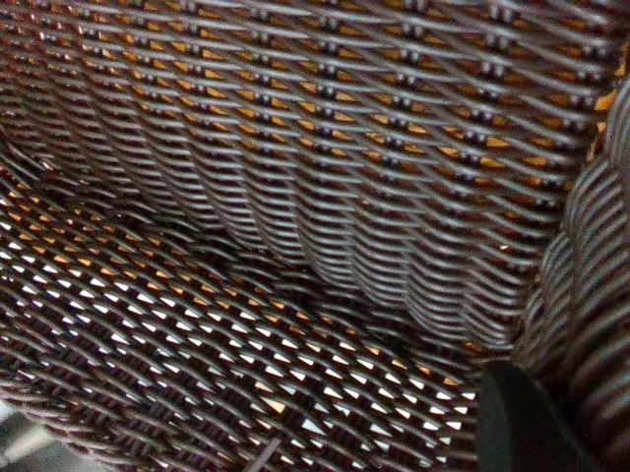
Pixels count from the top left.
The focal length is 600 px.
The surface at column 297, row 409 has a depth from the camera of 23.0 cm.
